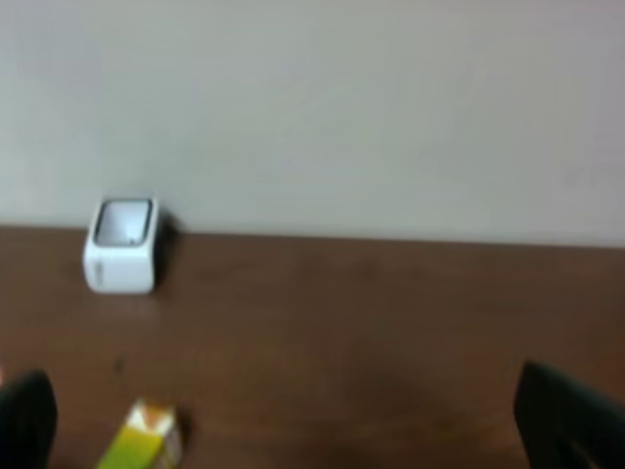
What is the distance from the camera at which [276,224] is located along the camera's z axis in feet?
2.370

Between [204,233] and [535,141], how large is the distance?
50.1 cm

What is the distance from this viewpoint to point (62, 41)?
561 millimetres

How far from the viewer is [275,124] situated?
63.2 cm

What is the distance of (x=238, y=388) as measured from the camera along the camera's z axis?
1.593 feet

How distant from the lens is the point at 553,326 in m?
0.595

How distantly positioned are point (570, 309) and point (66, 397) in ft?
2.043

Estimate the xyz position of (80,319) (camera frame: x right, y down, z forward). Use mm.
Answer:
(-292, 106, 552)

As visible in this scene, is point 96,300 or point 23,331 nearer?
point 23,331

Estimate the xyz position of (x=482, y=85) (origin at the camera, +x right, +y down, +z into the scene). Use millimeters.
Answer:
(219, -194, 611)

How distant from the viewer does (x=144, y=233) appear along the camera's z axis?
0.594 meters

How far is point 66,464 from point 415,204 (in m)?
0.553

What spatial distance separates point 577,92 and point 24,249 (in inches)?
31.91

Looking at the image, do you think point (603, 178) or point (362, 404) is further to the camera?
point (603, 178)

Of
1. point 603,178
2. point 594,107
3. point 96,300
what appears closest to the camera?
point 96,300

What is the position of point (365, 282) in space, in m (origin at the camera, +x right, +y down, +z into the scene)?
(0.072, 0.067, 0.644)

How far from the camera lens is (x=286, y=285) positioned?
0.628m

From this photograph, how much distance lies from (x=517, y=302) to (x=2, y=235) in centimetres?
77.0

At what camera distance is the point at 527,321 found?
59.7cm

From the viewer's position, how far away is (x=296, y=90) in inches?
23.88

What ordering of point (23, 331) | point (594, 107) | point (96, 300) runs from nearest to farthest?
point (23, 331), point (96, 300), point (594, 107)

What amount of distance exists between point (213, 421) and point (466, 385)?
0.275 metres

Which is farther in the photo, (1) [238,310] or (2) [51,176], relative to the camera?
(2) [51,176]
